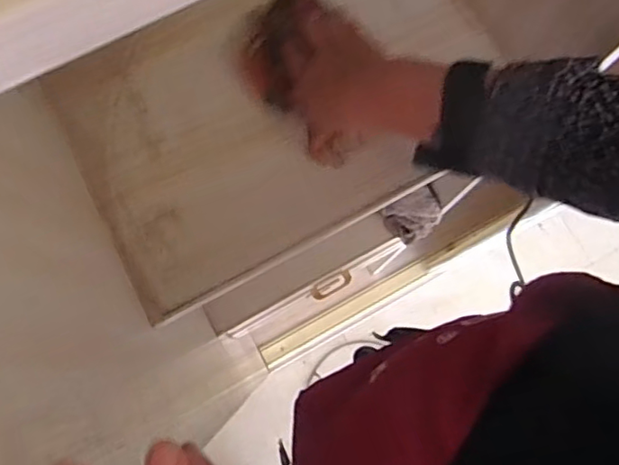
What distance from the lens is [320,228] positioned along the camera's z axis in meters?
0.517

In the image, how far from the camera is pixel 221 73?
52.5cm

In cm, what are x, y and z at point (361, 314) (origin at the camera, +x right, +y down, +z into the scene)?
(15.7, 24.6, 181.2)

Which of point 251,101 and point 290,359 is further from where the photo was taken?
point 290,359

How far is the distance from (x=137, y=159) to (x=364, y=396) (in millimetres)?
311

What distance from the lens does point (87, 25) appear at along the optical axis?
0.105m

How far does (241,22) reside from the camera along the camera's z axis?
53.3 cm

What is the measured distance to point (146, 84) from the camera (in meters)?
0.530

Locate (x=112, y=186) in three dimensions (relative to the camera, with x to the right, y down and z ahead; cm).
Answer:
(-17.6, -4.1, 50.8)

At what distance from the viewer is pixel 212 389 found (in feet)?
2.865

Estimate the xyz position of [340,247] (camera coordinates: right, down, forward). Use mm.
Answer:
(48, 22, 943)

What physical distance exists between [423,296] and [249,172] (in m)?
1.429

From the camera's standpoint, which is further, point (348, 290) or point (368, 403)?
point (348, 290)

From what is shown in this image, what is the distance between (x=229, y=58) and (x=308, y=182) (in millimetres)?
139

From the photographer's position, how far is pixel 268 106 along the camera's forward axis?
0.521 meters

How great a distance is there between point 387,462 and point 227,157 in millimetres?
317

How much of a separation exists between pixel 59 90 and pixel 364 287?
135.9 centimetres

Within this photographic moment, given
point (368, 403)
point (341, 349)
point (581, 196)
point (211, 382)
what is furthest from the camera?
point (341, 349)

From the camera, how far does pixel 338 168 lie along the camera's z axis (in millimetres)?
516

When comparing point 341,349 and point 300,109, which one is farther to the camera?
point 341,349

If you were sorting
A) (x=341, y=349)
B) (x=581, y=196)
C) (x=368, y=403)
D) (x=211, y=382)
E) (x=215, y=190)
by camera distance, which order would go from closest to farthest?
(x=368, y=403) < (x=581, y=196) < (x=215, y=190) < (x=211, y=382) < (x=341, y=349)

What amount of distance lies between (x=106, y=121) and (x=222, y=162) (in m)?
0.117

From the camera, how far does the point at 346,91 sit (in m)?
0.449
